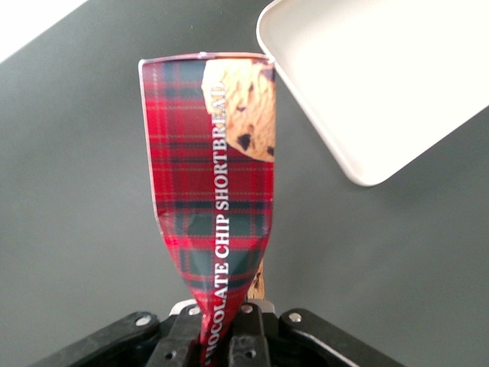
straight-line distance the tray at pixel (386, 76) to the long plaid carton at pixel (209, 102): 14.2 in
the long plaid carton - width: 1.6 in
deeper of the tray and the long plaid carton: the tray
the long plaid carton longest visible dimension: 3.5 in
